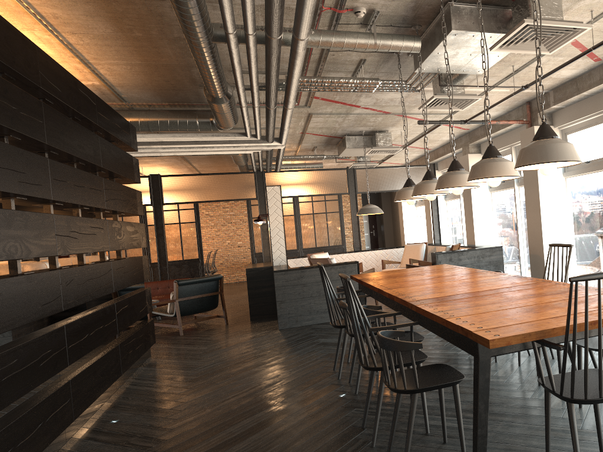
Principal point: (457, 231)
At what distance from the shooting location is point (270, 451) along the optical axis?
9.79 ft

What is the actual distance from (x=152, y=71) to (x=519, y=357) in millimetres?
4661

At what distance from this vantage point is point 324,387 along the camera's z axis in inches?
162

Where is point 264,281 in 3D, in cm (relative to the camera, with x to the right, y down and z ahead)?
(-308, 80, 783)

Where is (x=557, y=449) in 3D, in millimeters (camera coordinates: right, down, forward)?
(561, 1207, 2698)

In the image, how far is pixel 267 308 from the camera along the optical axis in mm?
7845

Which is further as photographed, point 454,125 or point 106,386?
point 454,125

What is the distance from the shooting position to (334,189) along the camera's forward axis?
36.7ft

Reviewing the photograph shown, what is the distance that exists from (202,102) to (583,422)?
5942mm

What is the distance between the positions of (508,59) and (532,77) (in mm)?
950

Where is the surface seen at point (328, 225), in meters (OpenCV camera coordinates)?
(-3.18, -0.13, 12.18)

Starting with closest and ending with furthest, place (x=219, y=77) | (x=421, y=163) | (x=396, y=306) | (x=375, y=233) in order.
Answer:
(x=396, y=306), (x=219, y=77), (x=421, y=163), (x=375, y=233)

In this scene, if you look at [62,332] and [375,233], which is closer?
[62,332]

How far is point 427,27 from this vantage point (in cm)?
451

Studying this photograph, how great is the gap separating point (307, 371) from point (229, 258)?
37.7 ft

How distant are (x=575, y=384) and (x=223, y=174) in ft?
32.4

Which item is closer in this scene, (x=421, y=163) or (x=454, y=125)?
(x=454, y=125)

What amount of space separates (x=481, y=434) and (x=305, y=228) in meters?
10.4

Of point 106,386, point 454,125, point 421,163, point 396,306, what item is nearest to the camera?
point 396,306

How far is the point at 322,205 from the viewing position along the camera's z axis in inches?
477

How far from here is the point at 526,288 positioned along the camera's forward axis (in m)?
3.44

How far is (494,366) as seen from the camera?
14.1 ft

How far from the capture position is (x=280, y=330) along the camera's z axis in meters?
6.75
